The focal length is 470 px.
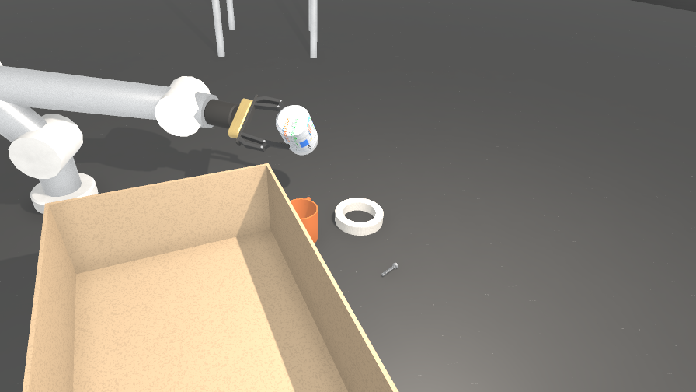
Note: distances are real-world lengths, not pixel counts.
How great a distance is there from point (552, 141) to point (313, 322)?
1.010 metres

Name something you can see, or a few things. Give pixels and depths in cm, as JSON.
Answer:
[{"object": "jar", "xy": [297, 129], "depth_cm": 97.0}]

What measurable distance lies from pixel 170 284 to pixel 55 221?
22.8cm

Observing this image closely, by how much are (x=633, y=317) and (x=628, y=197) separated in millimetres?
448

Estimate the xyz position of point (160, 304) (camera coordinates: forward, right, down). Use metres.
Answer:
(0.865, -0.343, 0.198)

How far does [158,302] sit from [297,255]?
0.268 m

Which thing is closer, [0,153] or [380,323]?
[380,323]

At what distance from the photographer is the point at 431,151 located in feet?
4.533

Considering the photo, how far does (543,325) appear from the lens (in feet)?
2.854

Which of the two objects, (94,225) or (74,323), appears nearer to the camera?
(74,323)

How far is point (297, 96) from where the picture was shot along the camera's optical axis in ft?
5.442

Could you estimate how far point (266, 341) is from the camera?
810 mm

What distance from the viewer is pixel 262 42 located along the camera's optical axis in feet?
6.953

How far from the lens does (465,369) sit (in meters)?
0.787

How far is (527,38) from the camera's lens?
2.357 m

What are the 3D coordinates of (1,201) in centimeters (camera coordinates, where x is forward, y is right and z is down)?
(109.7, -80.5, 1.2)

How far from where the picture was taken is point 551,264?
1.005 metres

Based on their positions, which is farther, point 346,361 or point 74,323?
point 74,323
